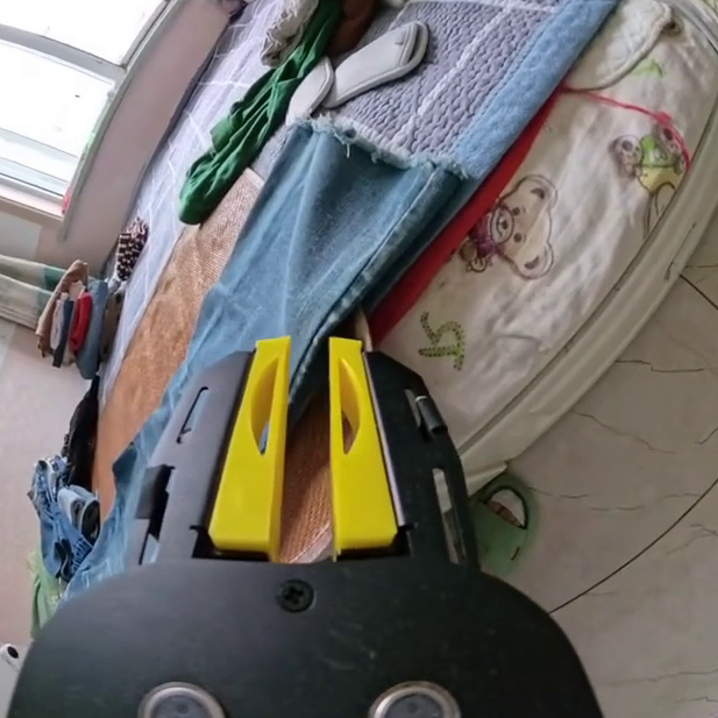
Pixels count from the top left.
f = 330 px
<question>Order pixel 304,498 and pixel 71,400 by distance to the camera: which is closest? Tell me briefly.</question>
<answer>Between pixel 304,498 and pixel 71,400, the one more in the foreground is pixel 304,498.</answer>
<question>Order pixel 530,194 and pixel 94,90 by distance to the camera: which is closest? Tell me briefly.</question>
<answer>Between pixel 530,194 and pixel 94,90, the one more in the foreground is pixel 530,194.</answer>
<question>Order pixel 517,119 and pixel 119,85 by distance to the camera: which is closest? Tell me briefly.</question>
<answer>Between pixel 517,119 and pixel 119,85, the one more in the foreground is pixel 517,119.</answer>
